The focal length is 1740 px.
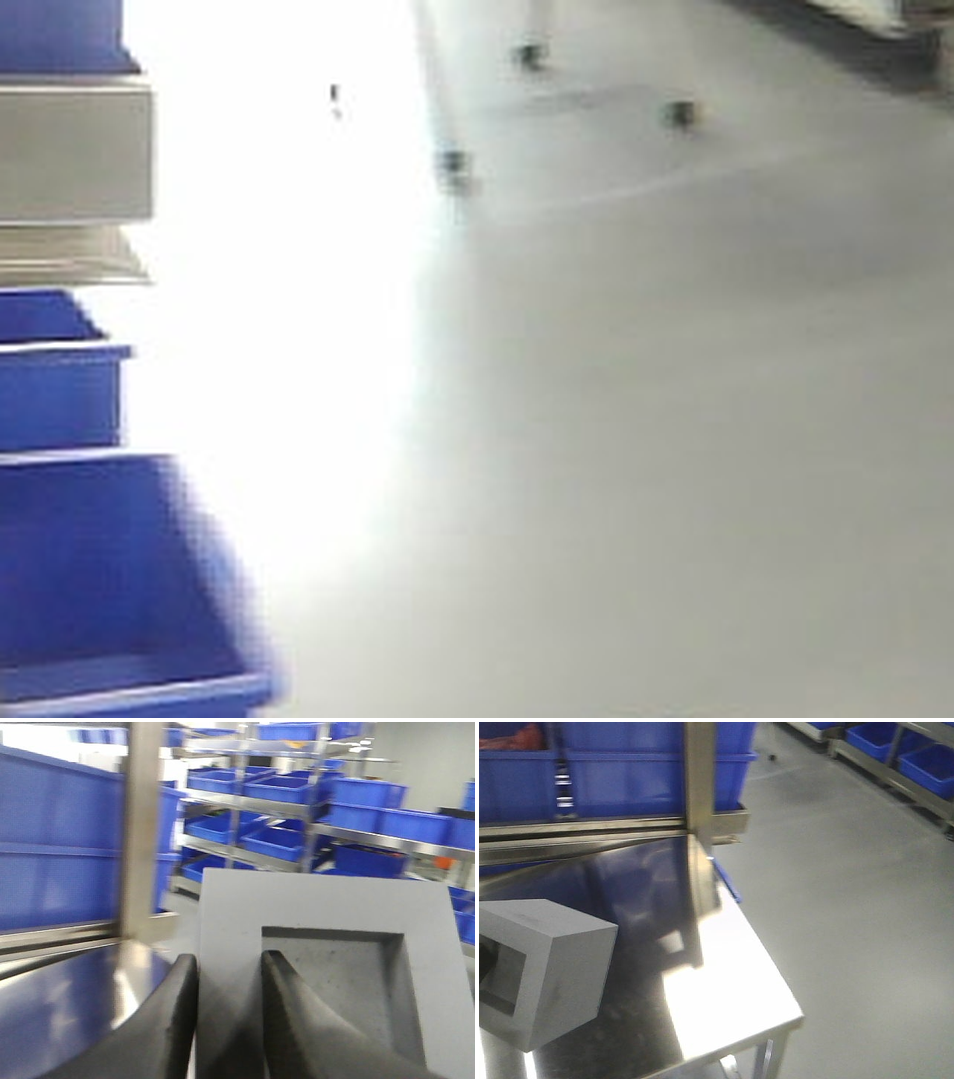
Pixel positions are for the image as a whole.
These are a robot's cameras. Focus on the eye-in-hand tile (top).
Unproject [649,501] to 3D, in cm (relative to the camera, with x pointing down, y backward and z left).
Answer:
(16.5, -199.6, -19.8)

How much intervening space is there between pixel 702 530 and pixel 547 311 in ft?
2.04

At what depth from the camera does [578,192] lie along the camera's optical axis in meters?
2.89

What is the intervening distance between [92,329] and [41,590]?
0.30m

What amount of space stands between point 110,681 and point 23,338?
350mm

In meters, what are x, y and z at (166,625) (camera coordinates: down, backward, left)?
(0.206, -1.374, 0.238)

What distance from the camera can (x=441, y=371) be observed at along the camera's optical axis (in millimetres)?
2328

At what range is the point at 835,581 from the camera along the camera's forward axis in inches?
71.74

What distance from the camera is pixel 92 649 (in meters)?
1.46

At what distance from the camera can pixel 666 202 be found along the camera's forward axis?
111.13 inches

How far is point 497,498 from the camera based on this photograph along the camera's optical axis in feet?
6.64

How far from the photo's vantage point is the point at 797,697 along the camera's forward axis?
1651 mm

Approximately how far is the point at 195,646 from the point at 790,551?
31.73 inches

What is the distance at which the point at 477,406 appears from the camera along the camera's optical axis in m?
2.23

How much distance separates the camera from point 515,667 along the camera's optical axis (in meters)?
1.73

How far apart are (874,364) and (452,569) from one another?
706 millimetres

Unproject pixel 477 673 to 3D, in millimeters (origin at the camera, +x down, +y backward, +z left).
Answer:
(313, -1726, 0)
